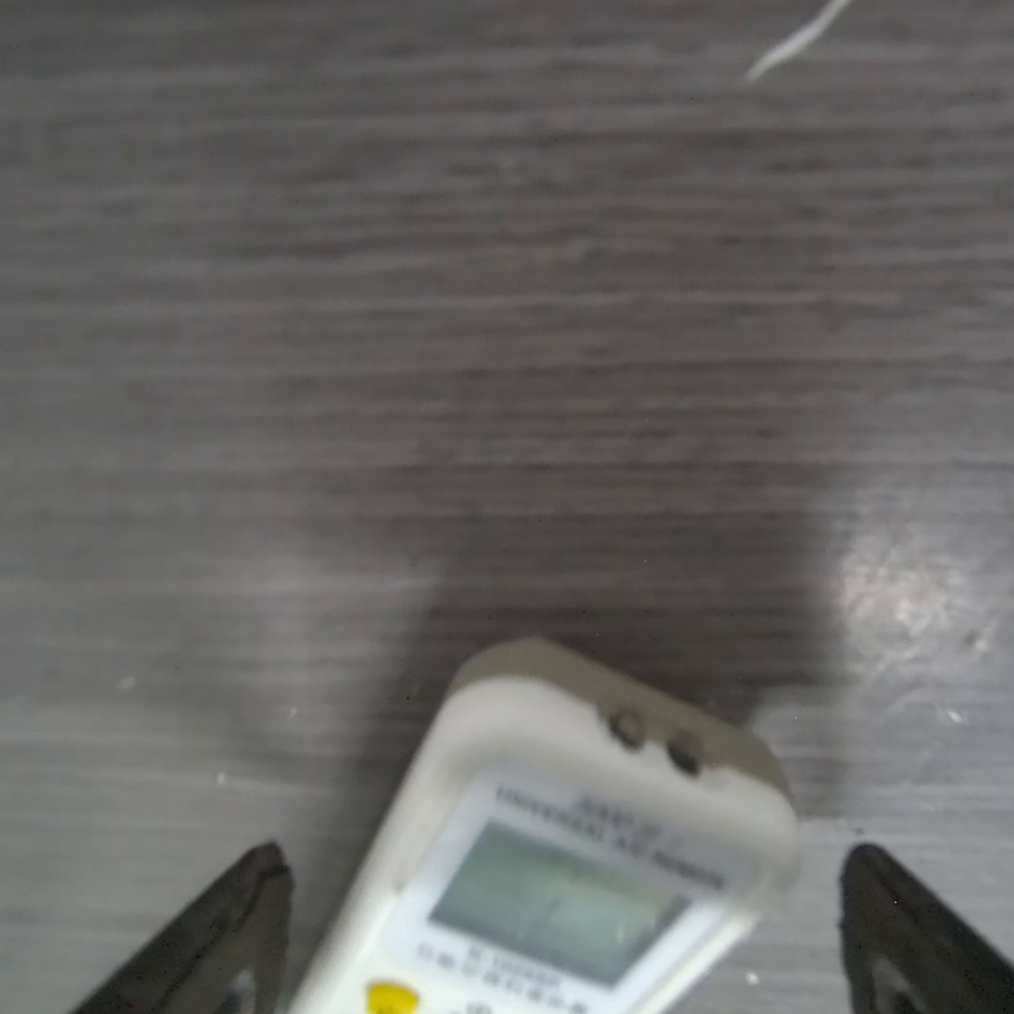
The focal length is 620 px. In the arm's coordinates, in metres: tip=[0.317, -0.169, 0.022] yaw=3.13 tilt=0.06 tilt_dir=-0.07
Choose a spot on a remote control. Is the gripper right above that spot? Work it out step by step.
Remote control: at (541, 913)
Going straight down, the gripper lands at: (552, 890)
Error right in the picture ~ -0.001 m
Error up in the picture ~ 0.007 m (as if seen from straight overhead; perspective puts the point's pixel below the landing spot)
Picture right, in the arm's axes = (cos(yaw), sin(yaw)) = (cos(3.13), sin(3.13)) = (-1.000, 0.012)
Picture up, in the arm's axes = (-sin(yaw), cos(yaw)) = (-0.012, -1.000)
Move = error right * picture right + error up * picture up = -0.001 * (-1.000, 0.012) + 0.007 * (-0.012, -1.000) = (0.001, -0.007) m
Goal = tip + move = (0.317, -0.169) + (0.001, -0.007) = (0.318, -0.176) m
Length of the move = sqrt(0.001**2 + (-0.007)**2) = 0.007 m
Lined up (within 0.02 m)? 0.007 < 0.02, so yes
